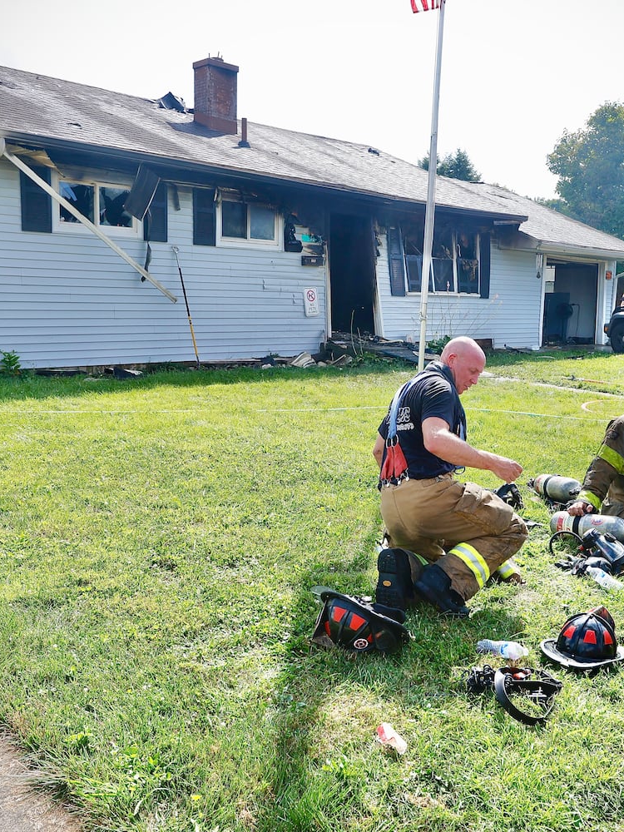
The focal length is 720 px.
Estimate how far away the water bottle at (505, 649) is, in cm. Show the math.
Edges: (477, 642), (527, 655)
Actual size: about 24.9 cm
Apparent size = sqrt((527 - 477)^2 + (655 - 642)^2) = 52 px
Distance from the camera = focal length * actual size / apparent size = 720 * 24.9 / 52 = 344.8 cm
